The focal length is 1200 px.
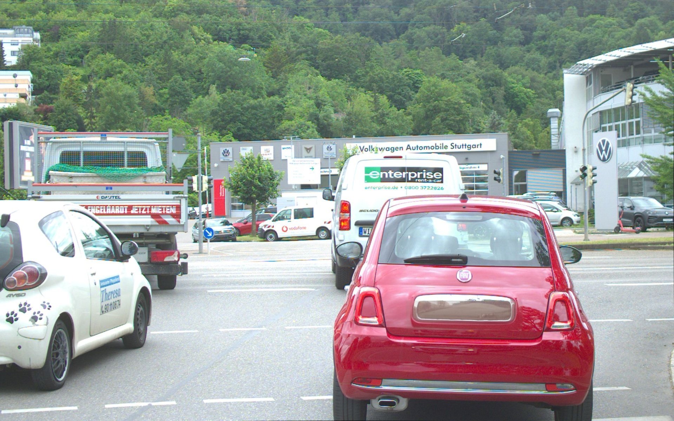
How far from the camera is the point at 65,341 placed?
9.22 m

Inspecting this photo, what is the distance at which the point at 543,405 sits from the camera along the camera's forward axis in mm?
6778

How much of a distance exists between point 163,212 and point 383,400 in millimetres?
9446

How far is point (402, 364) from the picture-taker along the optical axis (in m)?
6.87

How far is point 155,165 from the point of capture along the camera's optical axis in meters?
18.5

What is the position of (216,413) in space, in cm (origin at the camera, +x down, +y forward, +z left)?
(142, 830, 82)

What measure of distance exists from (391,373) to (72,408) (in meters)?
2.77

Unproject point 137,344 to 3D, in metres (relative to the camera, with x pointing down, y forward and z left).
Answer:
(1.25, 10.94, 1.80)

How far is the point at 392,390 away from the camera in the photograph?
6.84m

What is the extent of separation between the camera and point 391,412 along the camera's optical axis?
23.0 ft

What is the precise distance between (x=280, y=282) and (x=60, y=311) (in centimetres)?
1017

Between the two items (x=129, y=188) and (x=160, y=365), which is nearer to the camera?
(x=160, y=365)

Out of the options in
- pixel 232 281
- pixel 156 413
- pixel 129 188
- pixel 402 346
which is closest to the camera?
pixel 402 346

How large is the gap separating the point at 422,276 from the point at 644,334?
632 centimetres

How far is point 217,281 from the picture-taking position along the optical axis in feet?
62.8

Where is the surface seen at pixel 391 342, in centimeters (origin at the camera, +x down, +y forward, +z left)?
(78, 693, -33)

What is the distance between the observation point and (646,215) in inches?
2176

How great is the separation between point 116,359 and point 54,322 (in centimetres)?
220

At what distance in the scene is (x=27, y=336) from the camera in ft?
27.9

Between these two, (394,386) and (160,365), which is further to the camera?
(160,365)

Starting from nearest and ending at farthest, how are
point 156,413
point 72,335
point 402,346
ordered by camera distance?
point 402,346 < point 156,413 < point 72,335

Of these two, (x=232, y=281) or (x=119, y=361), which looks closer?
(x=119, y=361)

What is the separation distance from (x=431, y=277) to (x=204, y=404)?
2.48m
